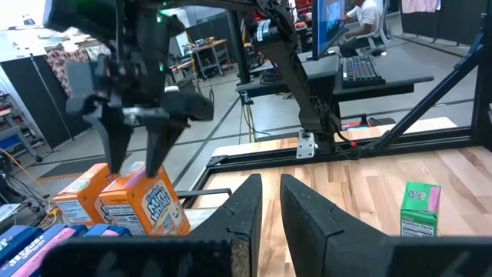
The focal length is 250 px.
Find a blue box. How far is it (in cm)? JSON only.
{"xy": [106, 228], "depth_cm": 21.5}
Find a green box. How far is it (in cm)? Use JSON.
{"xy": [419, 211], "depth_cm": 32.7}
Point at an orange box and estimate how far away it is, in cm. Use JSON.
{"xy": [139, 197], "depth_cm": 29.0}
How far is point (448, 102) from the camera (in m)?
2.568
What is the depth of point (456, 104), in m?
2.486
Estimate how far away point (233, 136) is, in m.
3.203
